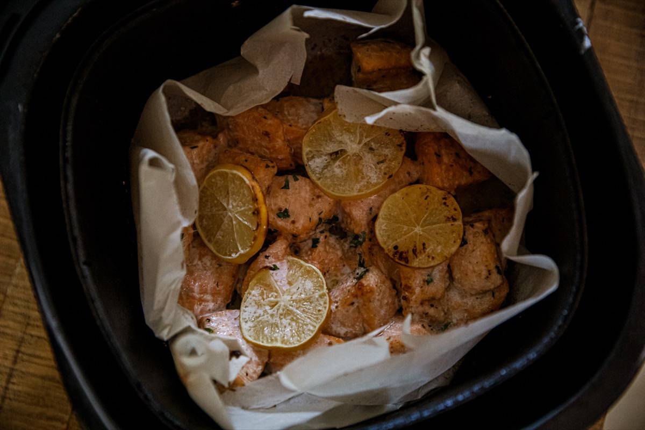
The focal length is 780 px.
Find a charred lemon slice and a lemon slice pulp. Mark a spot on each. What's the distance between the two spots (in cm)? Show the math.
Charred lemon slice: pixel (350, 157), depth: about 41.1 cm
Lemon slice pulp: pixel (231, 213), depth: about 40.7 cm
Difference across the image: about 6.9 cm
Depth difference = 41.1 - 40.7 = 0.4 cm
Total distance = sqrt(difference across the image^2 + depth difference^2) = sqrt(6.9^2 + 0.4^2) = 6.9 cm
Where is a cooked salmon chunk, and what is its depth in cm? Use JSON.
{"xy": [206, 280], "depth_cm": 41.5}
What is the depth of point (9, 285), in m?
0.442
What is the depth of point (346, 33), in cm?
42.3
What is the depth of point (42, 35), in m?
0.360
